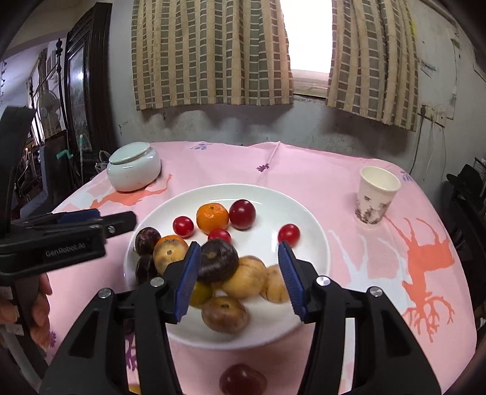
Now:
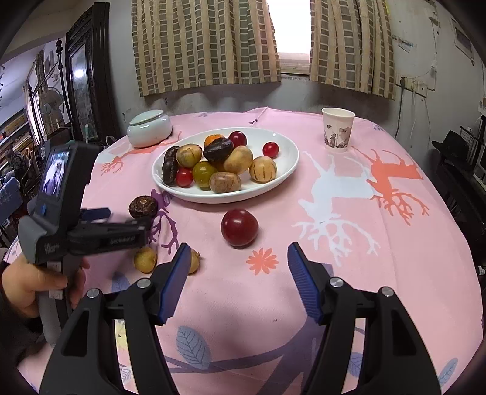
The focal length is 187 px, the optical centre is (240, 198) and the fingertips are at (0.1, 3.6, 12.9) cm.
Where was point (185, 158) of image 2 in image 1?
[166, 270]
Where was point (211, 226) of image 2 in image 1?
[207, 368]
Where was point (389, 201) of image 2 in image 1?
[420, 313]
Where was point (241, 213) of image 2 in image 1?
[247, 376]
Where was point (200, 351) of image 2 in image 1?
out of view
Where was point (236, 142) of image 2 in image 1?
[242, 218]
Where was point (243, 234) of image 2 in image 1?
out of view
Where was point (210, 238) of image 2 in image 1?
[205, 382]
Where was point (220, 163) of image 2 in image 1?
[217, 282]
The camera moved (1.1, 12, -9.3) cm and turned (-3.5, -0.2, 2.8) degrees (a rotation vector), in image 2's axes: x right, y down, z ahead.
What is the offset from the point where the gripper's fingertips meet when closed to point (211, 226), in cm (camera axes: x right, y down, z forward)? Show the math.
Match in image 1: (207, 368)
Lens distortion: too large to triangulate
Depth by eye ≈ 22.5 cm
Right of the camera = (x - centre x) * depth / focal length = (211 - 240) * 22.5 / 187 = -3.5 cm
Down from the camera = (y - centre y) * depth / focal length = (226 - 198) * 22.5 / 187 = 3.4 cm
Offset = (right, down, depth) - fingertips = (-3.5, 3.4, 22.5) - (0.1, 3.6, 12.9) = (-3.6, -0.2, 9.6) cm
If I closed now, would that point be between the fingertips? no
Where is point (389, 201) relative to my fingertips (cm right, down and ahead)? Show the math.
Match in image 1: (420, 313)
Lens distortion: too large to triangulate
Depth by eye ≈ 21.2 cm
Right of the camera ≈ 22.1 cm
Down from the camera ≈ 0.4 cm
Offset = (right, down, depth) - fingertips = (22.1, 0.4, 21.2) - (0.1, 3.6, 12.9) = (22.0, -3.2, 8.3) cm
If I closed now, would that point be between the fingertips? no
